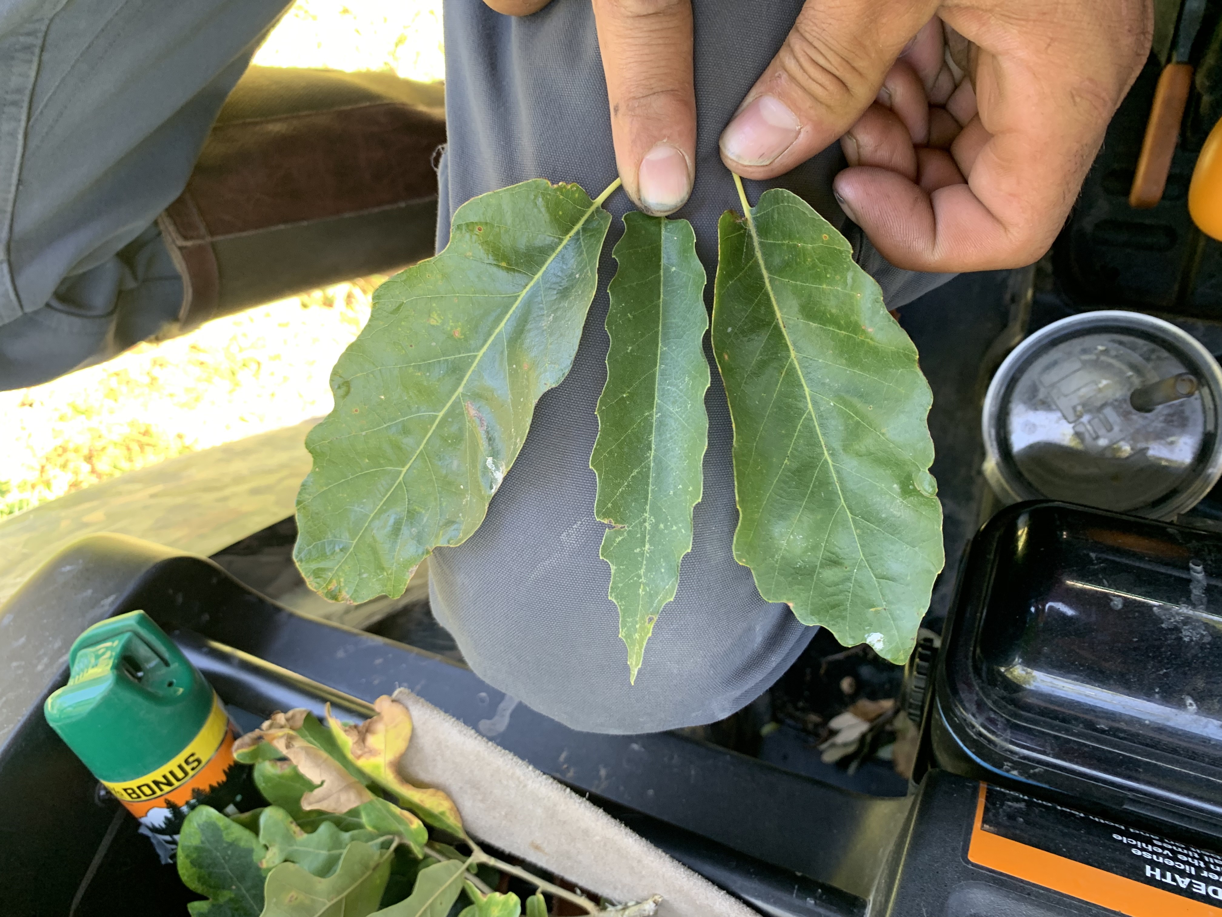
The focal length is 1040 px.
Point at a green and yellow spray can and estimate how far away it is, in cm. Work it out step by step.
Location: (147, 727)
Opposite edges: (86, 631), (222, 810)
Size in pixels = √((222 − 86)² + (810 − 631)²) = 225 px
Real size ≈ 8.7 cm
Distance = focal length × real size ÷ size in pixels = 1040 × 8.7 ÷ 225 = 40.2 cm
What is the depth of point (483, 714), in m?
0.467
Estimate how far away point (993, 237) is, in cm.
38.9
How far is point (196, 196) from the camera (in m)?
0.539
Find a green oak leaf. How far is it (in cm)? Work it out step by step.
Location: (823, 431)
Opposite edges: (768, 192), (881, 654)
Size in pixels = √((881 − 768)² + (654 − 192)²) = 476 px
Real size ≈ 14.6 cm
Distance = focal length × real size ÷ size in pixels = 1040 × 14.6 ÷ 476 = 31.9 cm
